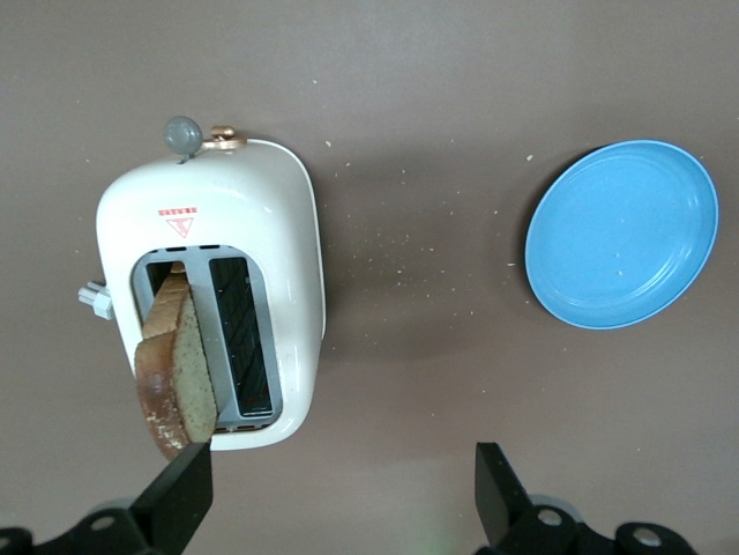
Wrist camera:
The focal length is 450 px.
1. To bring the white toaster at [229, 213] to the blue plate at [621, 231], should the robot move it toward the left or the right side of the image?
Right
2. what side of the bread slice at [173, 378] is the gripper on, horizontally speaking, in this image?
Right
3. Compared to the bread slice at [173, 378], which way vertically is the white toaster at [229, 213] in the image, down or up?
Up
